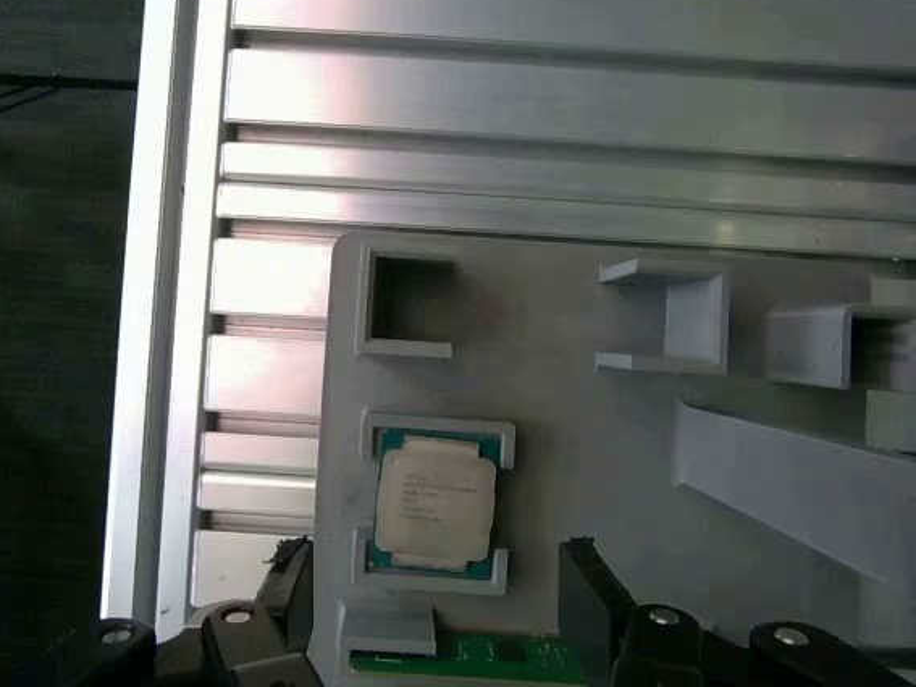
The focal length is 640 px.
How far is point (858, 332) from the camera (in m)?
0.234
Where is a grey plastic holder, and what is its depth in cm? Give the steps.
Position in the image: (831, 346)
Edge pixels: (839, 388), (843, 304)
Span in pixels = √((843 − 839)² + (388 − 304)²) = 84 px
Real span ≈ 2.9 cm
Distance from the camera = focal length × real span / span in pixels = 640 × 2.9 / 84 = 22.1 cm
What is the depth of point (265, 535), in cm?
25.9
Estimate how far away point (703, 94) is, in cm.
26.5
